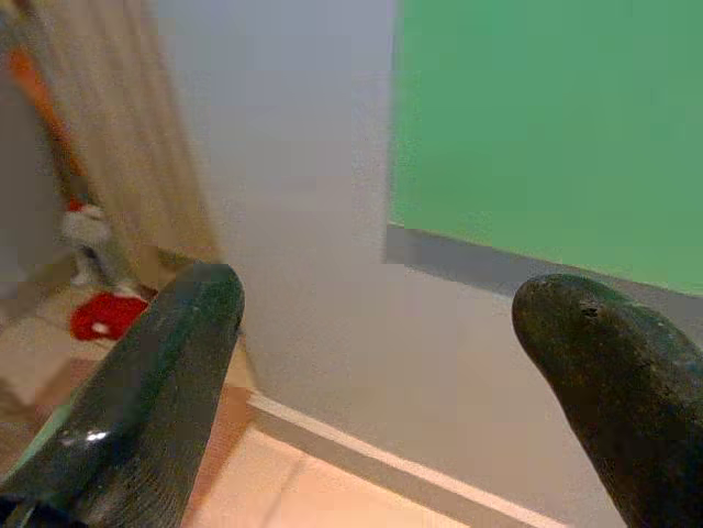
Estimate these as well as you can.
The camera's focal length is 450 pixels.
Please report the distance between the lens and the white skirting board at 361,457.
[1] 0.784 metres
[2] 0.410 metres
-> [1] 0.784 metres
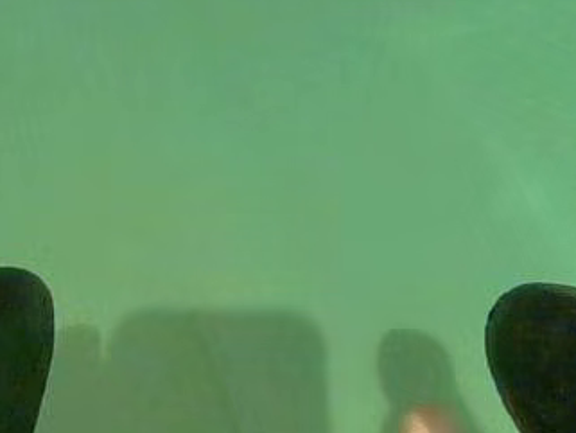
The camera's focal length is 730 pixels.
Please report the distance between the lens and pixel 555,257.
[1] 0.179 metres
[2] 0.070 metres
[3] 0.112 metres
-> [1] 0.179 metres
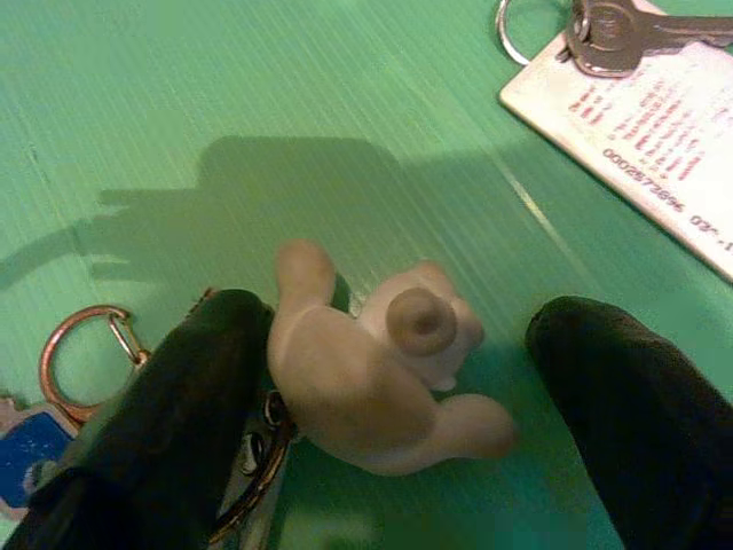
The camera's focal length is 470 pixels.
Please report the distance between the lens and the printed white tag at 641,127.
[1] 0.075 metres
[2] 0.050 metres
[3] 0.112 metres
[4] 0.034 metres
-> [3] 0.112 metres
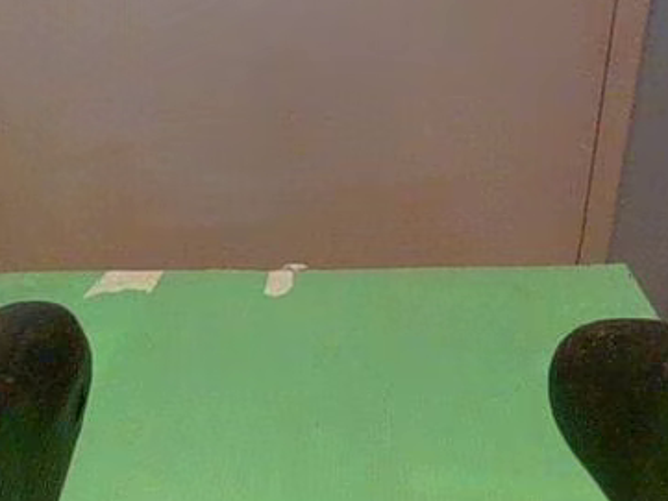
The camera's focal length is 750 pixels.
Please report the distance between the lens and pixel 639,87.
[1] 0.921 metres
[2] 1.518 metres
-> [1] 0.921 metres
